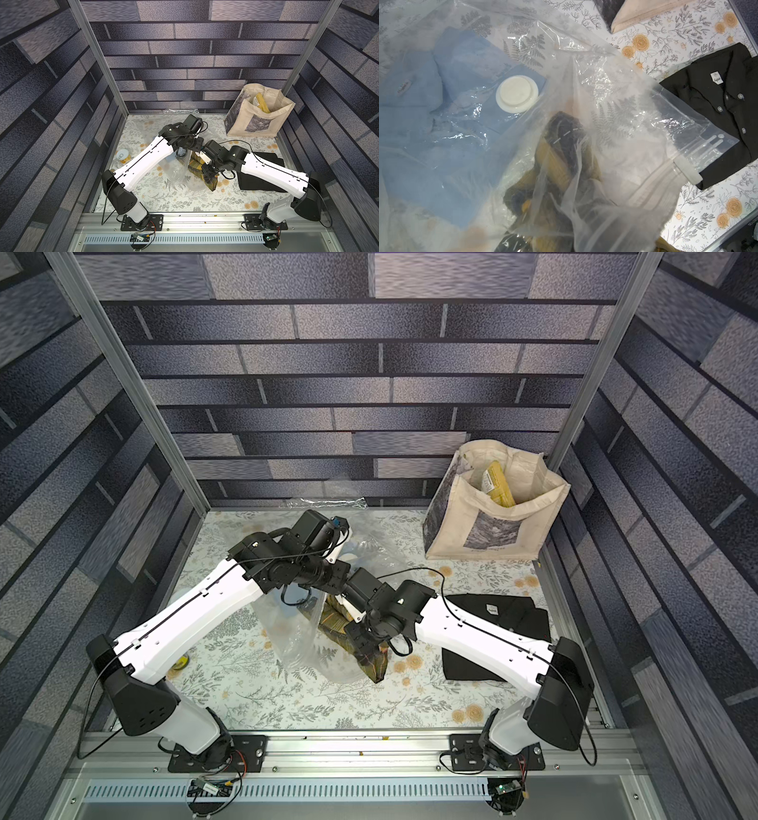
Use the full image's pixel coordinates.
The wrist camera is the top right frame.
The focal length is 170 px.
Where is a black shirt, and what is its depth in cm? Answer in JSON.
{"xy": [732, 107], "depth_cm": 38.8}
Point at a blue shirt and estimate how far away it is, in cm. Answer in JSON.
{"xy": [416, 120], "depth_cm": 29.8}
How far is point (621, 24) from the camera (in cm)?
37.0
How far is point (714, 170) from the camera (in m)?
0.358
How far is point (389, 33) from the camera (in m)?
0.317
